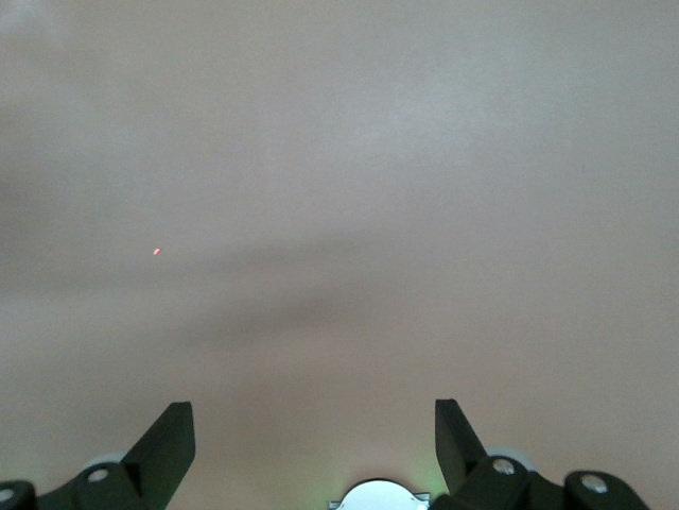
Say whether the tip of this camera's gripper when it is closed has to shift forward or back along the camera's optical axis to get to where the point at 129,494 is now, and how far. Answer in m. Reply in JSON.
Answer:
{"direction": "back", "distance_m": 0.070}

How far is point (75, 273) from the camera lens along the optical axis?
0.69m

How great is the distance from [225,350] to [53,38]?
548mm

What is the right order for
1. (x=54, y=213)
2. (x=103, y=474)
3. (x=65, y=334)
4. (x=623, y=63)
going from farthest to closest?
(x=65, y=334)
(x=54, y=213)
(x=623, y=63)
(x=103, y=474)

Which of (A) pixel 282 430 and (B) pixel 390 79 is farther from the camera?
(A) pixel 282 430

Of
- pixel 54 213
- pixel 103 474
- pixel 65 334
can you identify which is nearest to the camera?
pixel 103 474

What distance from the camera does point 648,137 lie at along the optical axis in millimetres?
593

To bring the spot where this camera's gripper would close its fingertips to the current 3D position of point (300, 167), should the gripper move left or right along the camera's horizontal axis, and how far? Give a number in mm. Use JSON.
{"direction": "left", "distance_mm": 53}

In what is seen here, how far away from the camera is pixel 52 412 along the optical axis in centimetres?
74.9

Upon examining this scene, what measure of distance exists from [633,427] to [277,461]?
0.62 meters

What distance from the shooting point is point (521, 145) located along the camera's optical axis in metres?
0.61

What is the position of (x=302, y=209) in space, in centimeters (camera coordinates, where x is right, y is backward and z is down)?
(-6.2, -64.5, -7.3)

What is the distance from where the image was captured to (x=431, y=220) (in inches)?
25.06

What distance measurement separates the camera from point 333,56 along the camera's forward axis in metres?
0.59

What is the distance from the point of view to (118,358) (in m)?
0.72

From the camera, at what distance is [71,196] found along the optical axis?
0.66 m

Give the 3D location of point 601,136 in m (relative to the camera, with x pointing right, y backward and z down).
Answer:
(0.379, -0.596, -0.176)

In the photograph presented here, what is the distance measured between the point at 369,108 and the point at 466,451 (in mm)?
563

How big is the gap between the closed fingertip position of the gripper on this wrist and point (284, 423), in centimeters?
61.7

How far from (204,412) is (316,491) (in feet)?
0.83

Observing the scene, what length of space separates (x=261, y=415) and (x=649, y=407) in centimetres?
66.0

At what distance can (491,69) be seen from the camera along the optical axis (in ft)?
1.92

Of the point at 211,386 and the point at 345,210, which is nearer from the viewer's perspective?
the point at 345,210

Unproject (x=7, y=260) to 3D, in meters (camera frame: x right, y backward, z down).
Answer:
(-0.568, -0.691, 0.007)

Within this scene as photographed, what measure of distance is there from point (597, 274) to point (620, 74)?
0.29 metres

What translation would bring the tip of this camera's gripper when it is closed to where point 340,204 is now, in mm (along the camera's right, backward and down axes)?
(7, -476, -141)

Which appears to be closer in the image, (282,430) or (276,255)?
(276,255)
